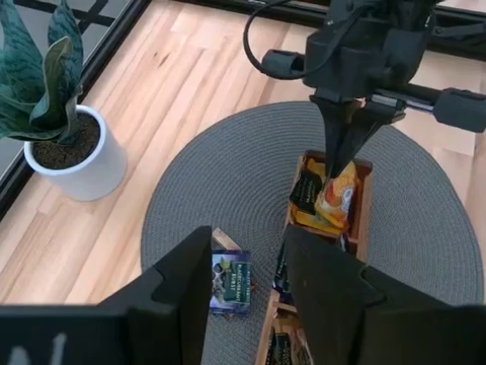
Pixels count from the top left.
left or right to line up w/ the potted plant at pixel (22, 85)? Left
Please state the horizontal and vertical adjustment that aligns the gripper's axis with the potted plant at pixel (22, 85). Left: 188 mm and up: 40 mm
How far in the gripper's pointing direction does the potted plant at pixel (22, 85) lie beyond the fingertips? About 207 mm
